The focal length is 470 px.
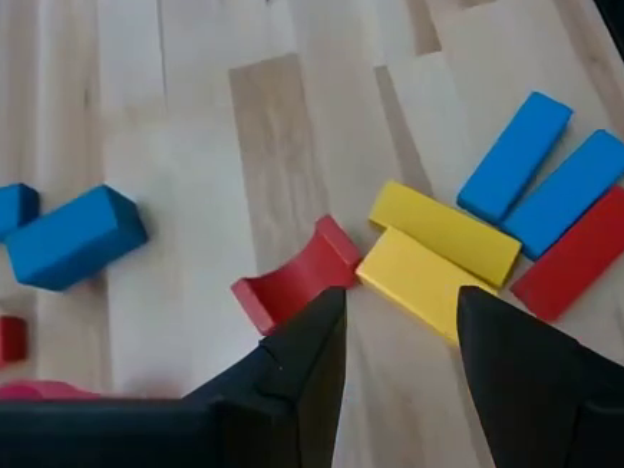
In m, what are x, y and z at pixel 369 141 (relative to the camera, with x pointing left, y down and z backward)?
(-0.034, -0.054, -0.268)

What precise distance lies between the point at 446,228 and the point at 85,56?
0.887ft

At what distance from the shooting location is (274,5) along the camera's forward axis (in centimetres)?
31.1

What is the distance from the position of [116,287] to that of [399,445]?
6.92 inches

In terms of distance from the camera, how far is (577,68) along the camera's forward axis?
0.835 feet

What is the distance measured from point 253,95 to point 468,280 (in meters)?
0.176

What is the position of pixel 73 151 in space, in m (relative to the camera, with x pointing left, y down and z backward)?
(0.150, -0.052, -0.308)

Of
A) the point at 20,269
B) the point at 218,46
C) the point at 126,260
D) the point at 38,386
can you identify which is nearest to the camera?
the point at 38,386

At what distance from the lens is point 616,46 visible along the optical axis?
253mm

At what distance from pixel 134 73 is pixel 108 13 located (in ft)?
0.191

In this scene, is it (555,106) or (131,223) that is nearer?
(555,106)

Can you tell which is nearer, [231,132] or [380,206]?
[380,206]

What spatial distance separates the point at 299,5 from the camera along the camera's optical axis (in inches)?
12.10

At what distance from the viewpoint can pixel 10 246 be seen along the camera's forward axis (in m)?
0.261

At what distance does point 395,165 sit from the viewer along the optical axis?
26.0cm

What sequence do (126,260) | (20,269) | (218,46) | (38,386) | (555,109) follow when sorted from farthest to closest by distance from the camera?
(218,46) > (126,260) > (20,269) > (555,109) > (38,386)

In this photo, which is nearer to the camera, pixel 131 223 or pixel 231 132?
pixel 131 223

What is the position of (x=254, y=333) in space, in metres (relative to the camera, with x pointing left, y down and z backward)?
(0.029, 0.052, -0.249)

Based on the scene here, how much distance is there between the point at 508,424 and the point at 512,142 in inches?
7.63

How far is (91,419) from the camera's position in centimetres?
3.7

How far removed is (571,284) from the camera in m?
0.208

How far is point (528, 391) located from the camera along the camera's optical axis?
2.63 inches

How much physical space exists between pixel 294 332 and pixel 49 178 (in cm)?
28.0
